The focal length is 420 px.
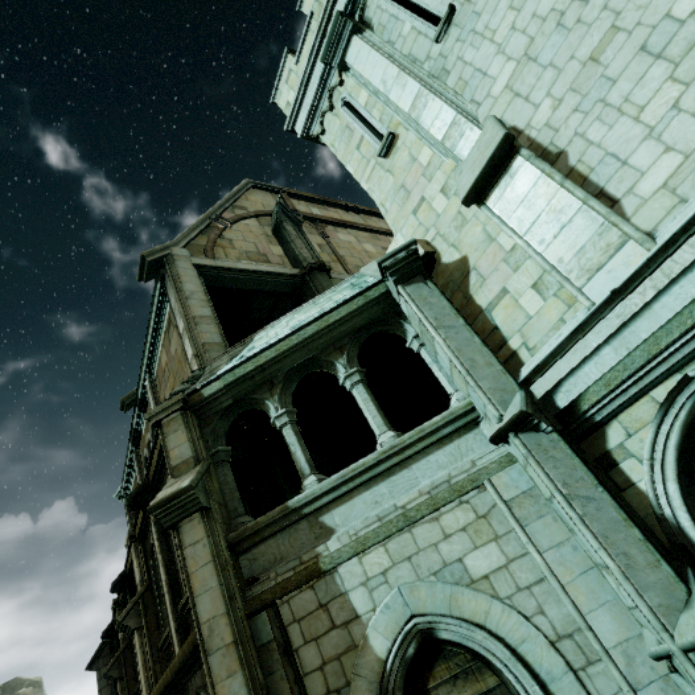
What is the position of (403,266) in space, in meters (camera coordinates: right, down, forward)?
(0.87, -1.25, 6.79)

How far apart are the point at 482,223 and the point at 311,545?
212 inches

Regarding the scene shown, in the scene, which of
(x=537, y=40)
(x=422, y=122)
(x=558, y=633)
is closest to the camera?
(x=558, y=633)

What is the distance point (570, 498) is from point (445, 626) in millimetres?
2050

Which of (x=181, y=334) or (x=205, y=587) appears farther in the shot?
(x=181, y=334)

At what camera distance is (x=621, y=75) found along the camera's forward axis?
508 centimetres

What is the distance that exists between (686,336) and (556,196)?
211cm

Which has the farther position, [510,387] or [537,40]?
[537,40]

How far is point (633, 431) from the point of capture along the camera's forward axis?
189 inches

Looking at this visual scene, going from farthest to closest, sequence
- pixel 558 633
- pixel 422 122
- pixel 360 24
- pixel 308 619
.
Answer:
pixel 360 24
pixel 422 122
pixel 308 619
pixel 558 633

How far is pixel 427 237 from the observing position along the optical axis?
760 cm

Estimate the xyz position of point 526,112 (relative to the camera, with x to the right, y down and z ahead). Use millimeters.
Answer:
(2444, -3189, 6091)

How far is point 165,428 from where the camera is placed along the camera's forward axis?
7080mm

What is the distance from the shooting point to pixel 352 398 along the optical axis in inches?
465

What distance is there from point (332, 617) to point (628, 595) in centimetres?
337

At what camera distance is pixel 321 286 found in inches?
518

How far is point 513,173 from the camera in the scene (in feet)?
18.6

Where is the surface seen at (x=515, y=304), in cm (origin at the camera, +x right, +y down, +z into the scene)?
(234, -58, 601)

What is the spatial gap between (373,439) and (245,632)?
23.0 m

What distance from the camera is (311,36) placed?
10.5 meters

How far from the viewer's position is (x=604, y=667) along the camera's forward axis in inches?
166

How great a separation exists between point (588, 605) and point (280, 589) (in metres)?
3.65

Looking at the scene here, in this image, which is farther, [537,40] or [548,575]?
[537,40]
